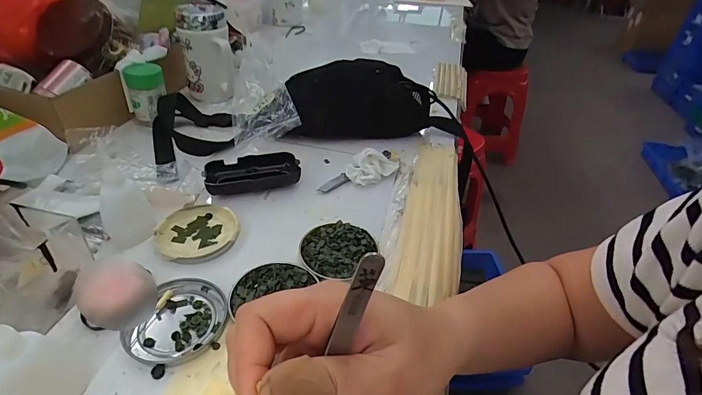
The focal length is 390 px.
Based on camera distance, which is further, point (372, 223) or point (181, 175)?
point (181, 175)

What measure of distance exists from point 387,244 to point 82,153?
1.375ft

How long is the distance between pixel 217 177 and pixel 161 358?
228mm

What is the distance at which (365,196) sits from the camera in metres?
0.478

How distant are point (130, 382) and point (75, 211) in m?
0.211

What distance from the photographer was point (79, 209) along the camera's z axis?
40.5 centimetres

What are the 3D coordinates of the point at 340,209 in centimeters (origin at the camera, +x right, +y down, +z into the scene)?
(-1.2, 1.3, 45.0)

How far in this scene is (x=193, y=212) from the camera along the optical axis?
16.79 inches

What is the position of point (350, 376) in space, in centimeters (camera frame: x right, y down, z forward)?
(0.0, 7.5, 16.2)

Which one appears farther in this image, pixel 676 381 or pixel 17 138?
pixel 17 138

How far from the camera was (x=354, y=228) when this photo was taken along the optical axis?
16.07 inches

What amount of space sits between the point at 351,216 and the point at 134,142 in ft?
1.098

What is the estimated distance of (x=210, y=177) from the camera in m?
0.465

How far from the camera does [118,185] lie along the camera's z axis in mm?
359

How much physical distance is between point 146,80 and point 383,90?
0.341 meters

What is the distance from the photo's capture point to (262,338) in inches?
6.36

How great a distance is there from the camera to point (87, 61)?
21.24 inches

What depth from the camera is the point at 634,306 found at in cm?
26.7

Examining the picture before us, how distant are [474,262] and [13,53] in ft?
3.766

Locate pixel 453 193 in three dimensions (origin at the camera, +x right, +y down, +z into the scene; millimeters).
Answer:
(130, -6, 492)

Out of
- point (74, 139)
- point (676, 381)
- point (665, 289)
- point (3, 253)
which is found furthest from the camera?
point (74, 139)

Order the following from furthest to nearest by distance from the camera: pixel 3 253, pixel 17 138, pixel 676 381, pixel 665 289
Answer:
pixel 17 138, pixel 3 253, pixel 665 289, pixel 676 381

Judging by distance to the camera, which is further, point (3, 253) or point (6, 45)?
point (6, 45)
